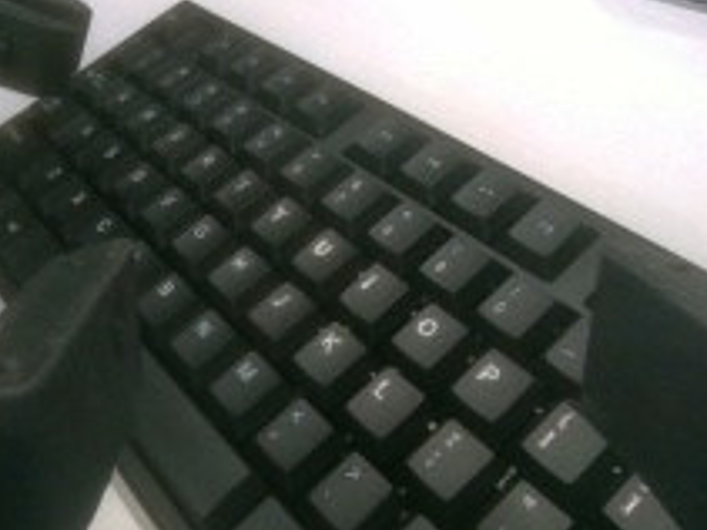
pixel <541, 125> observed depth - 240 millimetres
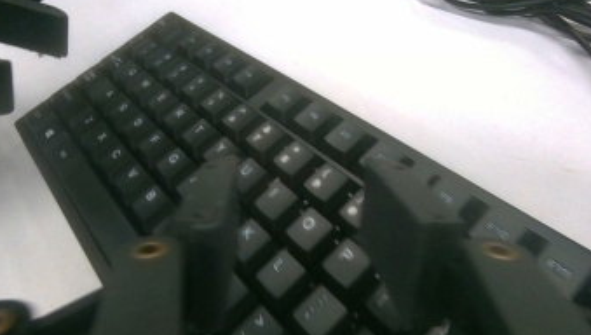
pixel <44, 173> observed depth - 193 millimetres
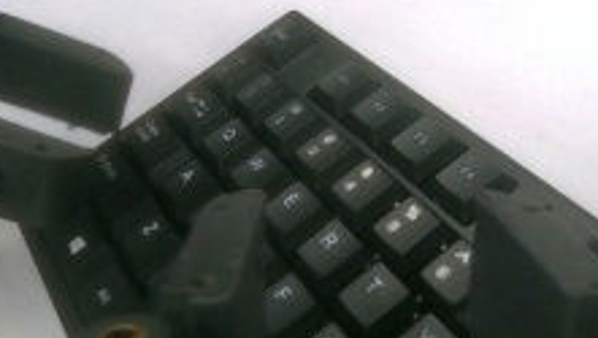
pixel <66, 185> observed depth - 142 millimetres
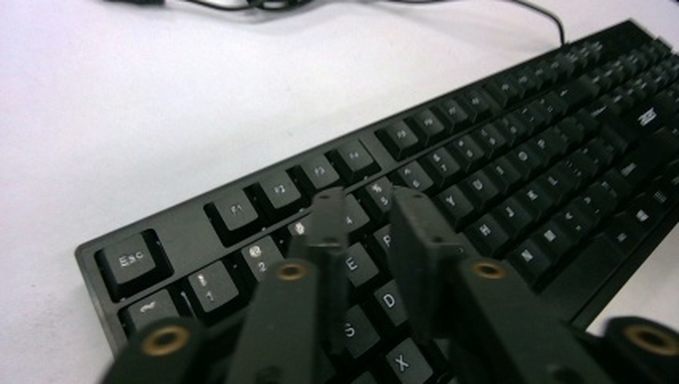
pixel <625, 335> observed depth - 55 millimetres
